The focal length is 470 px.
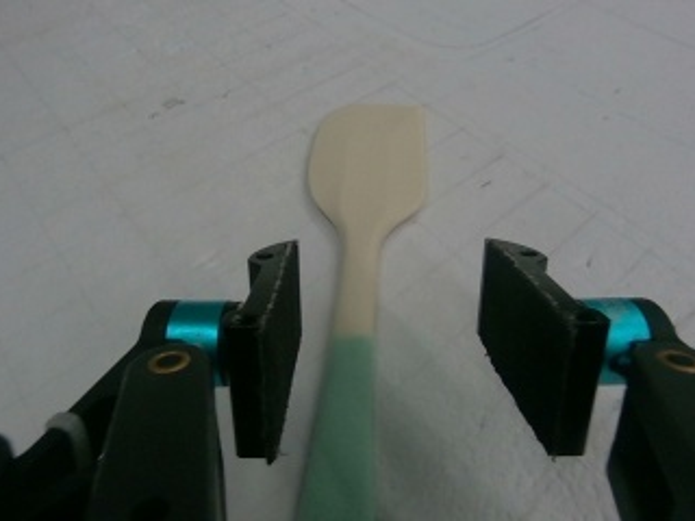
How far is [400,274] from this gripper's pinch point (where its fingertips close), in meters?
0.031

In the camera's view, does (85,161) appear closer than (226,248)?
No

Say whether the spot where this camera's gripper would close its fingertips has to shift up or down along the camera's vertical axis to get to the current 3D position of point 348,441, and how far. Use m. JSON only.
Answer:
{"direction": "down", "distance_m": 0.037}

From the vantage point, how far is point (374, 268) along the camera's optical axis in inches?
5.62

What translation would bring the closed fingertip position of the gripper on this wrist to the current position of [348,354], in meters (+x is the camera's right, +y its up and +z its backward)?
(-0.007, -0.019, -0.013)

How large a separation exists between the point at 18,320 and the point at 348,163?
11.3 centimetres

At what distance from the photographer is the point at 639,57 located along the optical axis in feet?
0.712

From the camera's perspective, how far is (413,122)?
185mm

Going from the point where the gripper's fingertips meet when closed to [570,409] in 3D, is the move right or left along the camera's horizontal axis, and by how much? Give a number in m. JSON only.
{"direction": "right", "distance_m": 0.027}

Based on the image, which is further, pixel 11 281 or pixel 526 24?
pixel 526 24

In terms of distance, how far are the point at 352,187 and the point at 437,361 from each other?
0.221 feet

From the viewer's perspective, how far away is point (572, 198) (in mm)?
163

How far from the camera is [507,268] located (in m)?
0.090

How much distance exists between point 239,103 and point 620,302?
0.160 metres

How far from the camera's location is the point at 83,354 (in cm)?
12.4

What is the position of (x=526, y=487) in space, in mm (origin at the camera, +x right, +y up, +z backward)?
(41, -52, -108)

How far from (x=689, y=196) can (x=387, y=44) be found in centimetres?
13.8

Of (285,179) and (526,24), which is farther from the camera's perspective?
(526,24)

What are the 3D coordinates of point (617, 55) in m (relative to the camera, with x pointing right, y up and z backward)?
(0.125, 0.095, -0.217)

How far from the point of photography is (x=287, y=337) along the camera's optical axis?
0.287ft

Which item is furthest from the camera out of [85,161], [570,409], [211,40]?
[211,40]

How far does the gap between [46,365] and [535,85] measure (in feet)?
0.673

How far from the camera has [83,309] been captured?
13.2 centimetres

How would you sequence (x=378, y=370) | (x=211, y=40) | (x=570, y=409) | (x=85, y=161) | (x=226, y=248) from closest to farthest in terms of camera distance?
(x=570, y=409)
(x=378, y=370)
(x=226, y=248)
(x=85, y=161)
(x=211, y=40)

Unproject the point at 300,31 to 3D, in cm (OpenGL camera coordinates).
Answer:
(-2.2, 11.0, -22.4)

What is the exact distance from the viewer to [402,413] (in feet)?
0.385

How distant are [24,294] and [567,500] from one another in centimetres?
15.3
